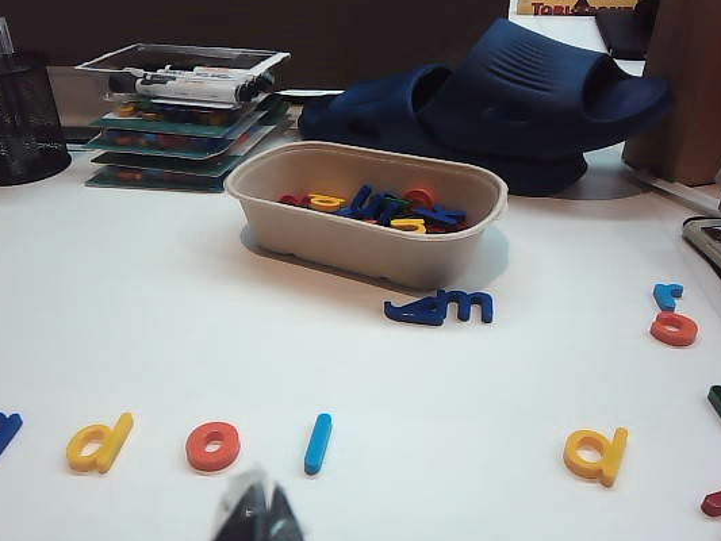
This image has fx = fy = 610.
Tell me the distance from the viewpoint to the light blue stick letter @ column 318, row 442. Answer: approximately 28.1 cm
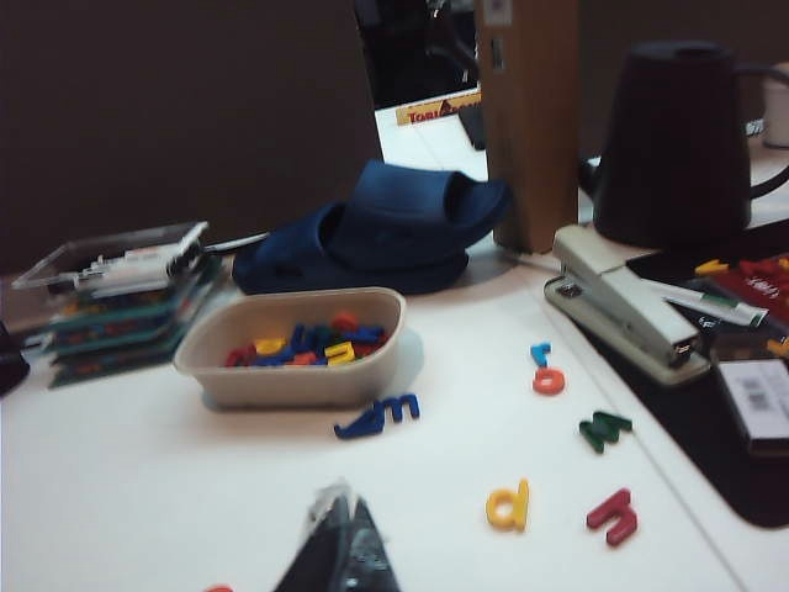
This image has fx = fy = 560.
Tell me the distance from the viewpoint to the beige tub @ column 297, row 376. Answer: approximately 41.1 cm
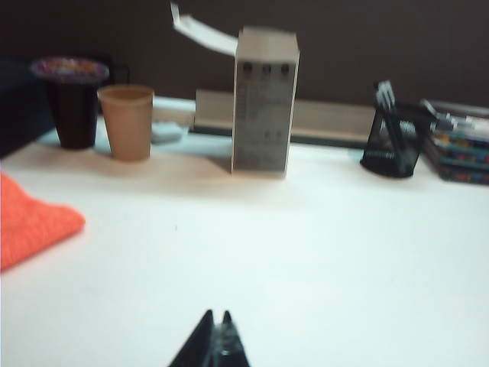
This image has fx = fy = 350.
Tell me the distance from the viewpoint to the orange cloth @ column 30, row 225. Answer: approximately 32.5 cm
